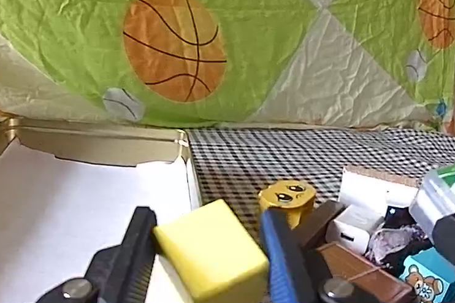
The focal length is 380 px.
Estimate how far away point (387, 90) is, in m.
0.648
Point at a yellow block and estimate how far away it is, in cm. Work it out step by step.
Location: (216, 258)
Endpoints: (181, 279), (256, 243)
Size in pixels = sqrt((256 - 181)^2 + (279 - 243)^2) = 83 px
Physical size: about 2.3 cm
Distance = focal length * physical size / size in pixels = 380 * 2.3 / 83 = 10.5 cm
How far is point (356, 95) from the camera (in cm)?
63.1
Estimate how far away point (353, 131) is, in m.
0.638
